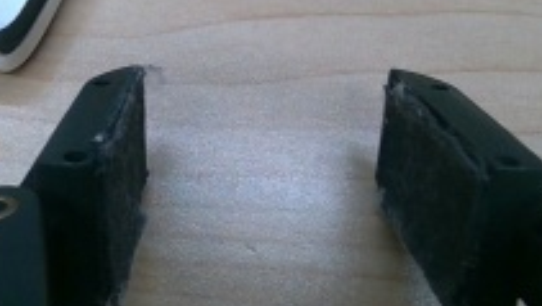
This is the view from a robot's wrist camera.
what is distance of pixel [312, 52] to the camera
Tell me briefly.
Roughly 12.6 centimetres from the viewpoint.
what is distance of pixel [301, 176] to the camera
Tell me briefly.
Roughly 11.4 centimetres from the viewpoint.
what is distance of pixel [111, 201] to the camera
Tell me briefly.
Roughly 7.2 centimetres from the viewpoint.
what is distance of pixel [419, 50] to the camera
Tell me briefly.
Roughly 12.9 centimetres from the viewpoint.
